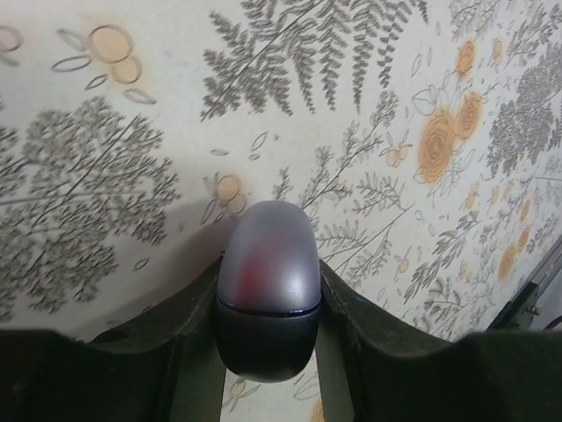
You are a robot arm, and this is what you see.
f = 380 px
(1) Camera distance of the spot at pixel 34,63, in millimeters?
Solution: 95 mm
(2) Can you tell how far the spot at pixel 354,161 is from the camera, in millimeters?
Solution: 188 mm
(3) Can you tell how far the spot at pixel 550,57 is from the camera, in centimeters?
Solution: 33.0 cm
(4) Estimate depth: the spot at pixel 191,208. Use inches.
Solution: 5.3 in
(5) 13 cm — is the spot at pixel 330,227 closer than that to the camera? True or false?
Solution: false
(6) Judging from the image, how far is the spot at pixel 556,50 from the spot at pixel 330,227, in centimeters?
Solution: 29.9 cm
